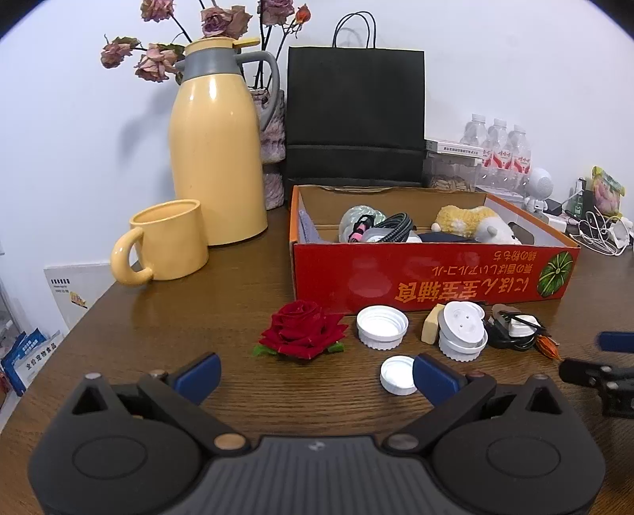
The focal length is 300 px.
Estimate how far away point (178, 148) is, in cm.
34.1
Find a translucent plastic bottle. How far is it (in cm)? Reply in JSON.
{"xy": [474, 136], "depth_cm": 52.5}
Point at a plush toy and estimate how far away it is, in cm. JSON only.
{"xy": [480, 224], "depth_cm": 34.7}
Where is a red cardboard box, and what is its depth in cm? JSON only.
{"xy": [346, 277], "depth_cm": 23.9}
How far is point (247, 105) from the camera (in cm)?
35.1
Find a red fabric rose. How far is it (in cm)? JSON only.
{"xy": [300, 331], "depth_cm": 20.1}
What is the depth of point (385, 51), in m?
0.40
